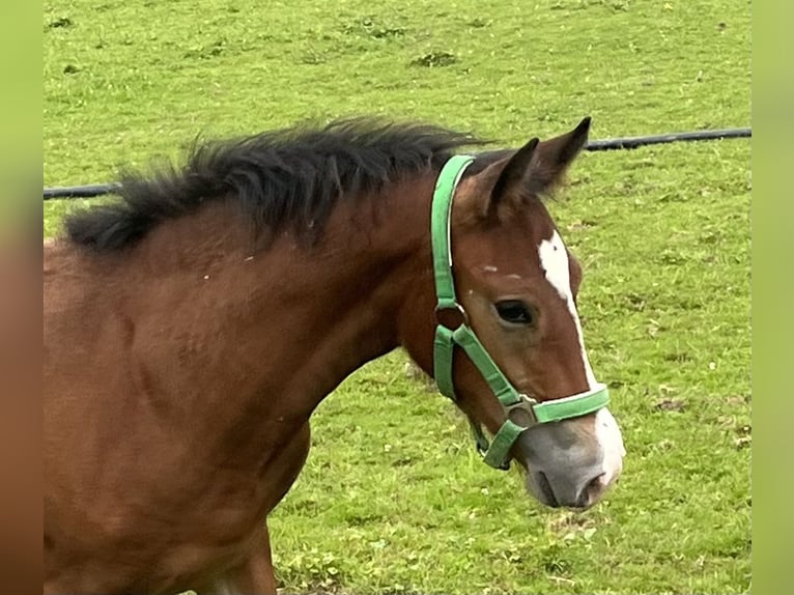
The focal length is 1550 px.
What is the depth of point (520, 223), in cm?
174.6
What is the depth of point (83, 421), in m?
1.842
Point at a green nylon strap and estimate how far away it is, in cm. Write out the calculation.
Pixel: (444, 228)
Edge pixels: (440, 308), (450, 158)
Size in pixels = √((450 − 440)² + (308 − 158)²) = 150 px
Actual size ≈ 17.0 cm
Distance = focal length × actual size ÷ size in pixels = 1550 × 17.0 ÷ 150 = 175.7 cm
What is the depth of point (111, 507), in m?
1.842
